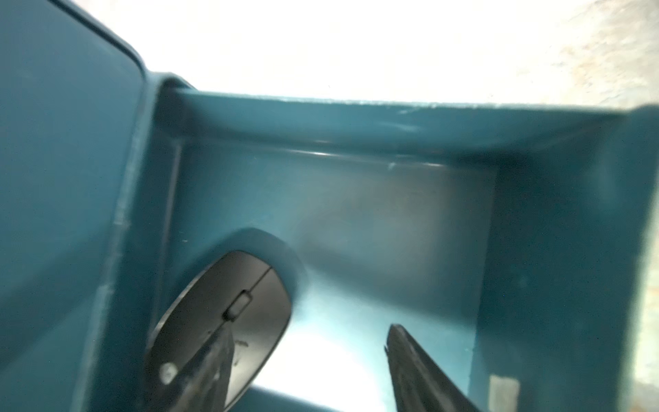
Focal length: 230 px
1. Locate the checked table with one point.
Not in the image
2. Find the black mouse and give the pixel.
(249, 296)
